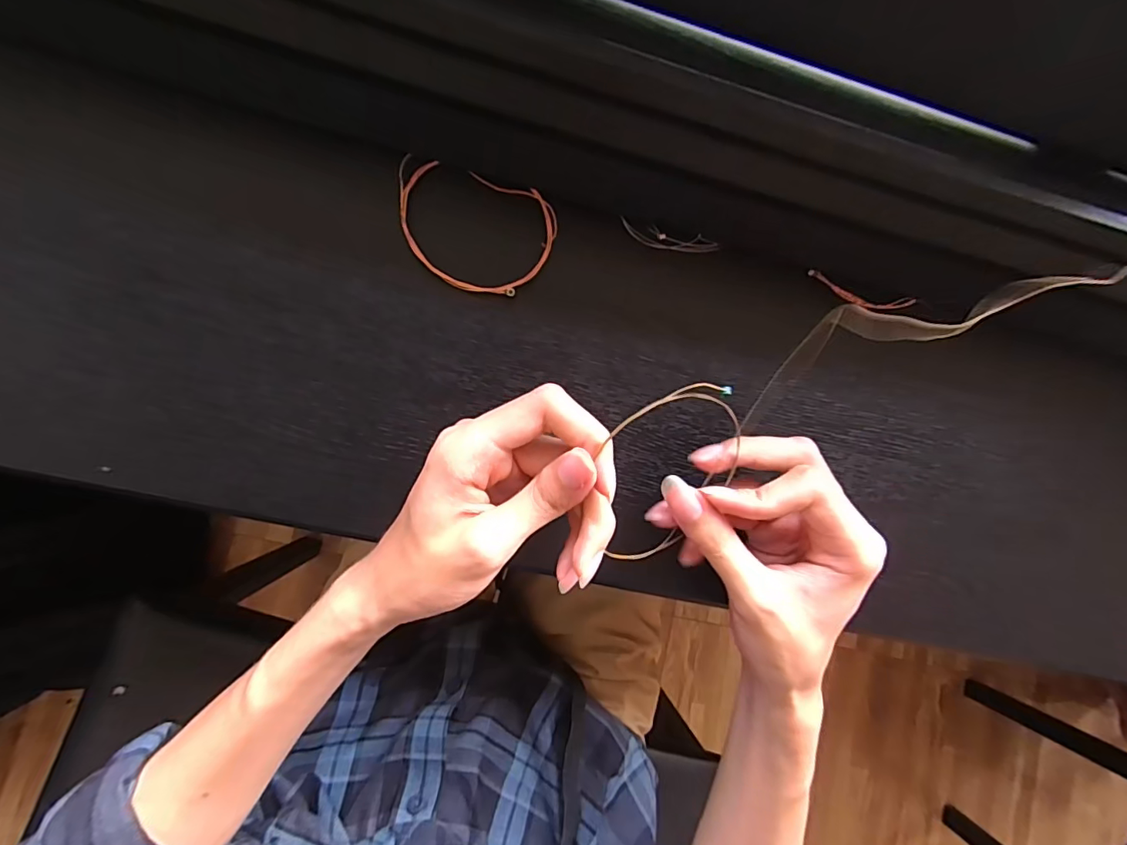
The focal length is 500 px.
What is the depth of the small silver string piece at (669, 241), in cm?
25.6
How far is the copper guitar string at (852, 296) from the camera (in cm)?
27.1
